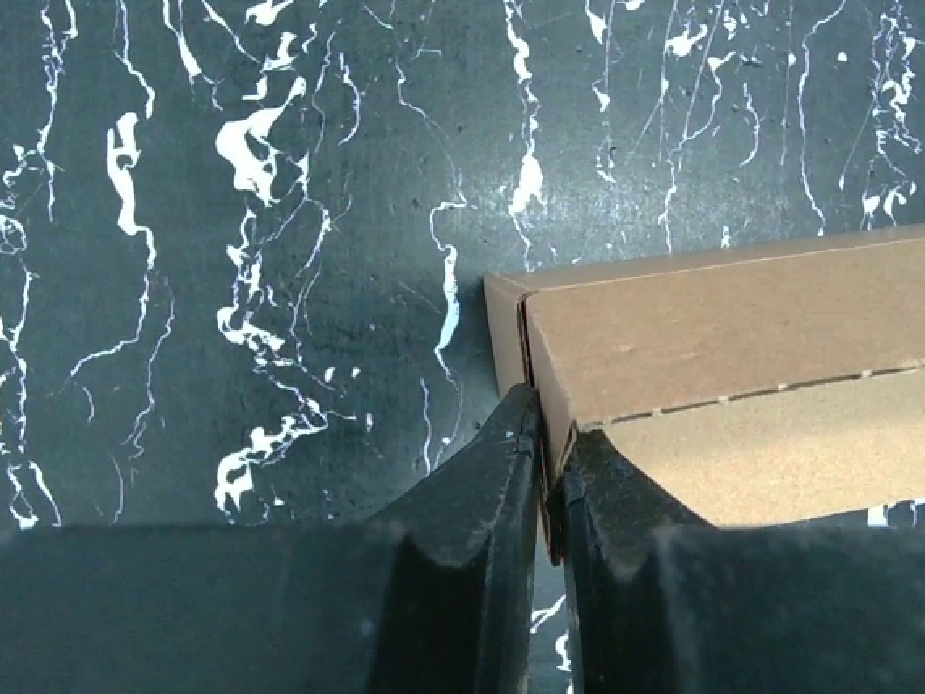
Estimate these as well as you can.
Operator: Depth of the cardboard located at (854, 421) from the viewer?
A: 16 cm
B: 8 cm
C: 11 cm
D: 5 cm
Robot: A
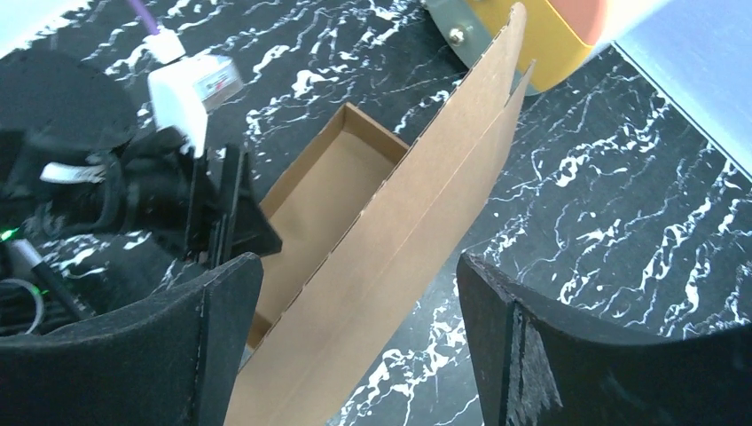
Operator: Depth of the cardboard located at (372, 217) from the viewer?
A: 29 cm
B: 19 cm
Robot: B
